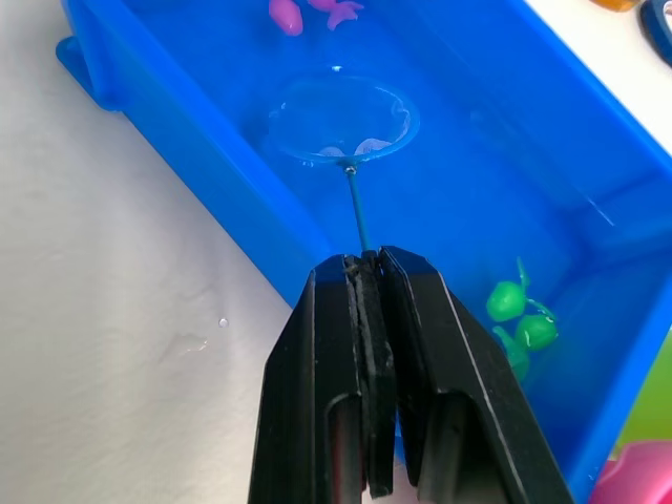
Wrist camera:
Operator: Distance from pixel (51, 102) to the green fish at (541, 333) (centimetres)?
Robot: approximately 27.1 centimetres
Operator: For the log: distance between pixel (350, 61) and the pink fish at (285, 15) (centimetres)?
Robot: approximately 4.7 centimetres
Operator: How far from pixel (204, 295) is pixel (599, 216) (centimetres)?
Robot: approximately 23.5 centimetres
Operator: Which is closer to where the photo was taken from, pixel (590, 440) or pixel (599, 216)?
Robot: pixel (590, 440)
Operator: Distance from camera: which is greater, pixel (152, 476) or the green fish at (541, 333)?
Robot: the green fish at (541, 333)
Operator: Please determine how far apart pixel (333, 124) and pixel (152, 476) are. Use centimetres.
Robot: approximately 17.8 centimetres
